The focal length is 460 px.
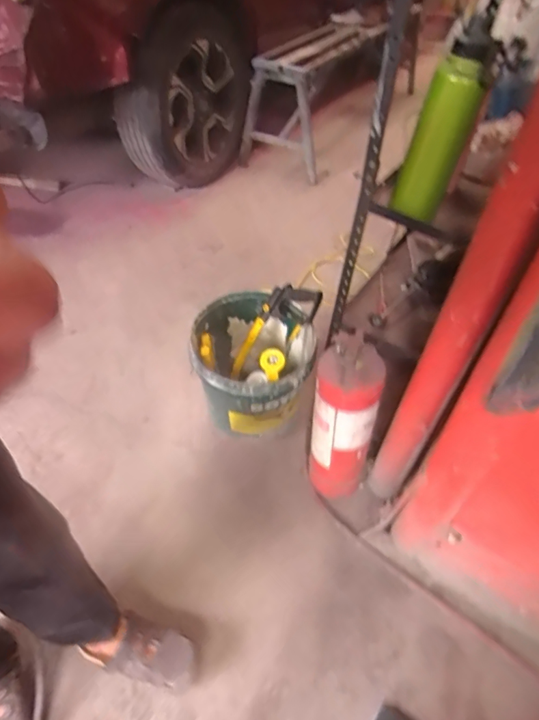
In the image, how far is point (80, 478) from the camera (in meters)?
1.198

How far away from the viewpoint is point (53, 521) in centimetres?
65.2

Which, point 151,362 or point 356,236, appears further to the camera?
point 151,362

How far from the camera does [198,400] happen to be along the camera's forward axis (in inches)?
53.42

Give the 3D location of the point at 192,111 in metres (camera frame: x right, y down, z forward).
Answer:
(-0.330, -1.057, 1.952)

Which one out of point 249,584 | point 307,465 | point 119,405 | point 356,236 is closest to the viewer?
point 356,236

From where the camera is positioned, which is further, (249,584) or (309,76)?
(309,76)

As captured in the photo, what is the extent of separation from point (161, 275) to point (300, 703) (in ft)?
4.599

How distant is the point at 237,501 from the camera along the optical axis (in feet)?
3.925

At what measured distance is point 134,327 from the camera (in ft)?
5.045

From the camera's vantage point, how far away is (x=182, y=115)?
6.315 feet

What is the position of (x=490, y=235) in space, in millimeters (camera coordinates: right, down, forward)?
(312, -176, 664)

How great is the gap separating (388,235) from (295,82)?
2.465 ft

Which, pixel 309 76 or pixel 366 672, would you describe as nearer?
pixel 366 672

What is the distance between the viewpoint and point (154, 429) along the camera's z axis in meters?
1.307

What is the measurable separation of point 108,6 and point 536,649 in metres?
2.423

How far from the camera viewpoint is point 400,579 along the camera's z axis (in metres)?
1.023

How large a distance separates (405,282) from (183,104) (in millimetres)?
1366

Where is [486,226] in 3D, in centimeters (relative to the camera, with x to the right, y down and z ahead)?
(30.7, -18.9, 66.2)

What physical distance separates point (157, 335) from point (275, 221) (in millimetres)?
857

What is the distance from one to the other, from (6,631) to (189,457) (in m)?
0.547

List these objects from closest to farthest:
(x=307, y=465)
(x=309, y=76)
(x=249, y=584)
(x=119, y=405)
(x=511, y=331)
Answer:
(x=511, y=331), (x=249, y=584), (x=307, y=465), (x=119, y=405), (x=309, y=76)

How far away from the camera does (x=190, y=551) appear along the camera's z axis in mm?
1127
